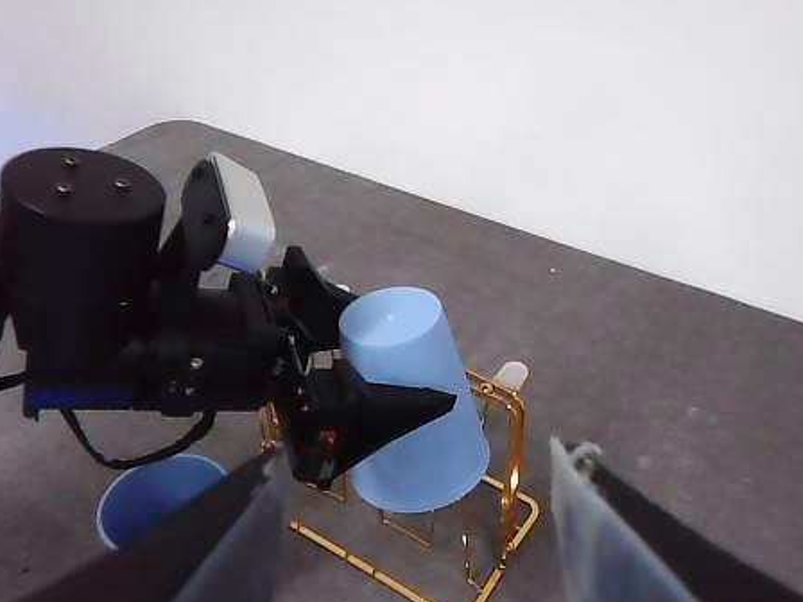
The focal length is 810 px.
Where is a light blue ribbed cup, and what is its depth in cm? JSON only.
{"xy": [397, 339], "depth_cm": 39.0}
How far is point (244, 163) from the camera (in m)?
1.074
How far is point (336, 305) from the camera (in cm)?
42.2
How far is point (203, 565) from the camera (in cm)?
8.8
